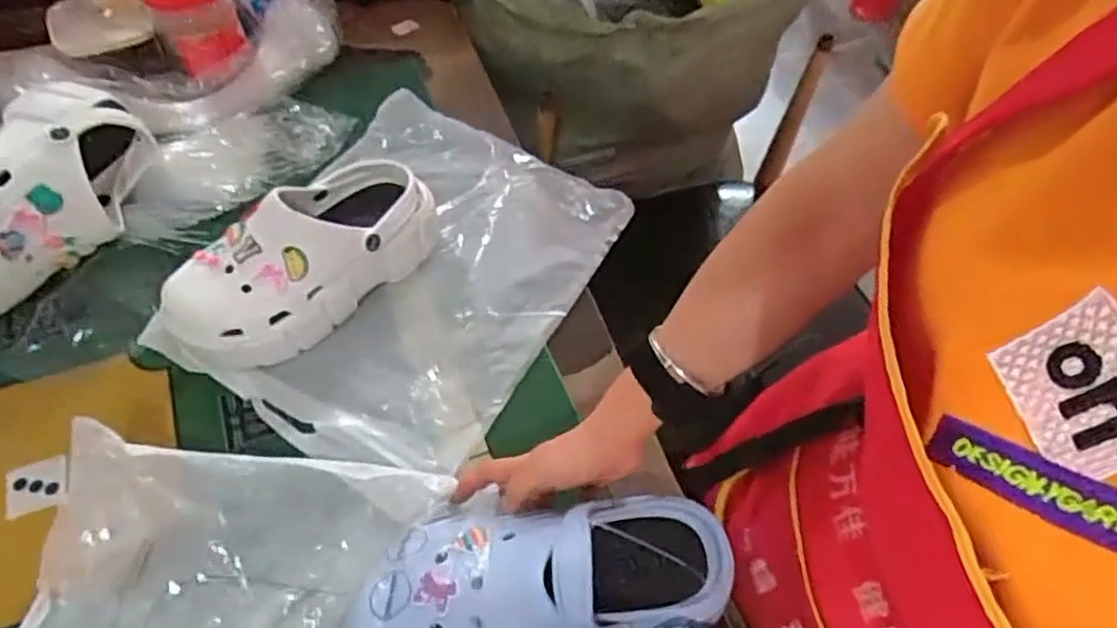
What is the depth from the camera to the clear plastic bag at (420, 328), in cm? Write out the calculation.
Edge pixels: (486, 132), (283, 438)
True size across the view ≈ 37.2 cm
Size in the image = √((486 - 283)² + (438 - 132)²) = 367 px
Focal length ≈ 720 px
Distance = focal length · true size / size in the image = 720 · 37.2 / 367 = 73.0 cm
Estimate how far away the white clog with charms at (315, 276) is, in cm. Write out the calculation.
Edge pixels: (186, 348), (415, 175)
True size across the view ≈ 26.4 cm
Size in the image = √((415 - 186)² + (348 - 175)²) = 287 px
Distance = focal length · true size / size in the image = 720 · 26.4 / 287 = 66.2 cm
